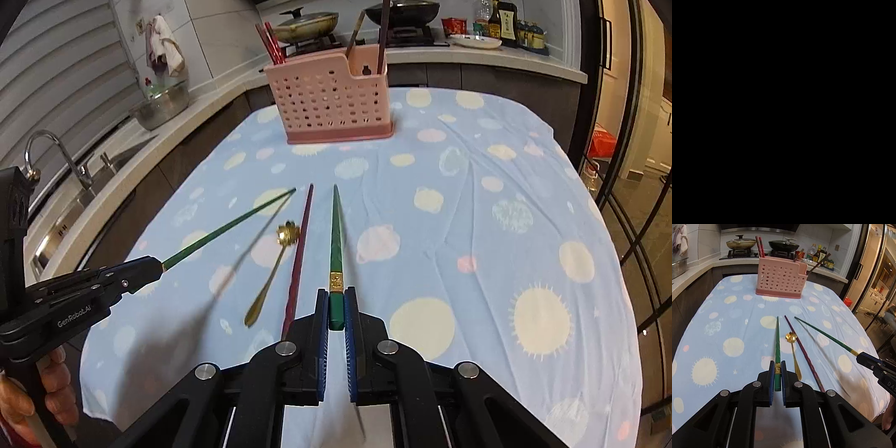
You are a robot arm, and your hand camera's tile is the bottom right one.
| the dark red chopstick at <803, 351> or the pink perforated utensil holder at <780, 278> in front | The dark red chopstick. |
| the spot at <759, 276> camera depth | 0.323 meters. |
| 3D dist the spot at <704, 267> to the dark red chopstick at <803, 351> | 0.808 meters. |
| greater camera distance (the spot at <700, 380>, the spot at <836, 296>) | The spot at <836, 296>. |
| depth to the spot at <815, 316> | 0.356 meters. |
